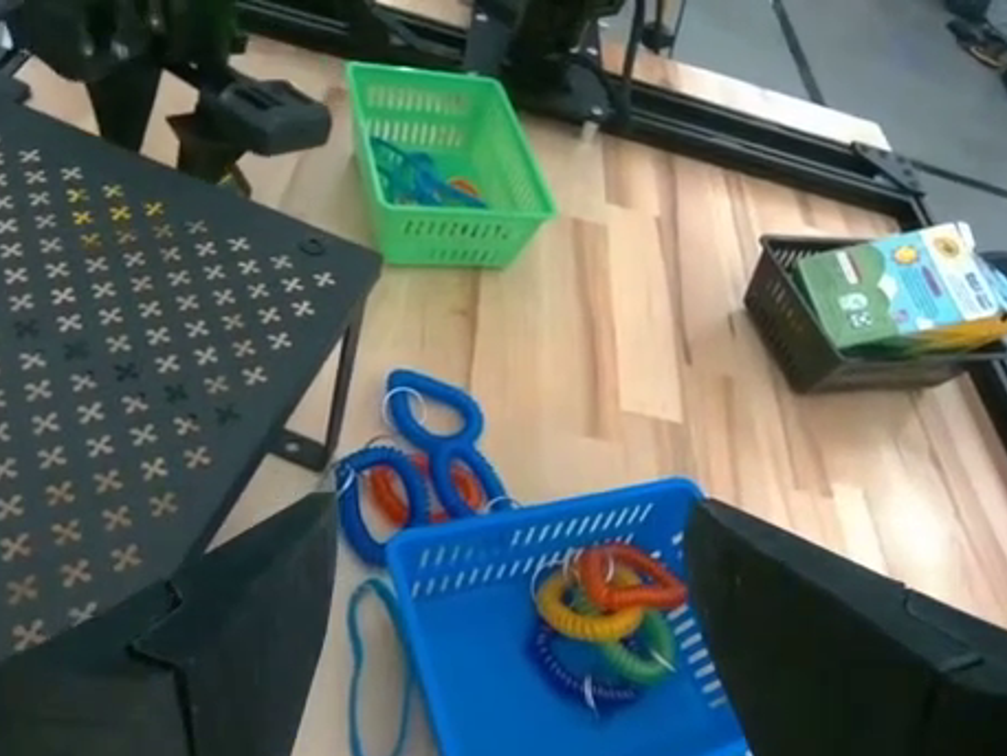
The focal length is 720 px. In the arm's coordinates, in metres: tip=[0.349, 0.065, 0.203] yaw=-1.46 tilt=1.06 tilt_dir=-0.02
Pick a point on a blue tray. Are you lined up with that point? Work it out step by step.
Blue tray: at (519, 739)
Spot straight below the gripper: (425, 684)
Offset right in the image ≈ 0.067 m
Offset up in the image ≈ 0.023 m (measured in the arm's xy plane; from this camera angle, the point appears below the landing spot)
Image right, in the arm's axes = (cos(yaw), sin(yaw)) = (cos(-1.46), sin(-1.46)) = (0.111, -0.994)
Image up, in the arm's axes = (-sin(yaw), cos(yaw)) = (0.994, 0.111)
Move = offset right × image right + offset up × image up = 0.067 × (0.111, -0.994) + 0.023 × (0.994, 0.111) = (0.030, -0.064) m
New position = tip + move = (0.349, 0.065) + (0.030, -0.064) = (0.379, 0.001) m
Length of the move = √(0.030² + (-0.064)²) = 0.071 m
Lined up (within 0.02 m)? 0.071 ≥ 0.02, so no
